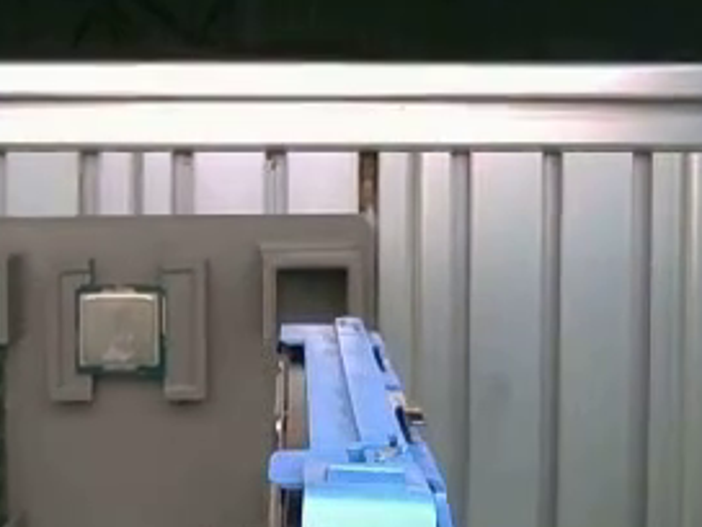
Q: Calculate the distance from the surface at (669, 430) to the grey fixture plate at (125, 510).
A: Roughly 9.3 in
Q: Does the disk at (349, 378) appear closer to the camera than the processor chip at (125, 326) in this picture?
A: Yes
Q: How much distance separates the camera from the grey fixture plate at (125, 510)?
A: Roughly 17.1 in
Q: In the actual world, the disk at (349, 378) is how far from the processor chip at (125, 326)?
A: Roughly 9.2 in
